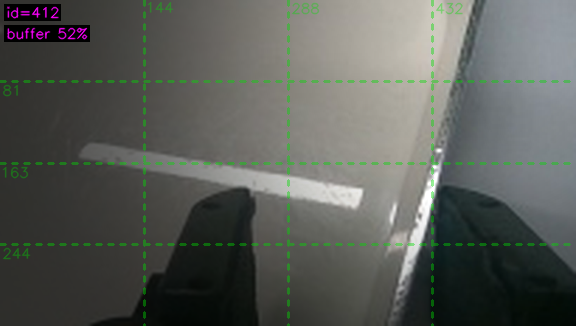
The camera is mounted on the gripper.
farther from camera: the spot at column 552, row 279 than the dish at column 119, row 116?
no
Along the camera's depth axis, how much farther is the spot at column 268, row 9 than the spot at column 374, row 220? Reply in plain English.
Around 35 mm deeper.
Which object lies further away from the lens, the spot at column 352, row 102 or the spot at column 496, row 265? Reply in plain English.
Farther: the spot at column 352, row 102
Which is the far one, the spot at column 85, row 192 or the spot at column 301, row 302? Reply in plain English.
The spot at column 85, row 192 is further.
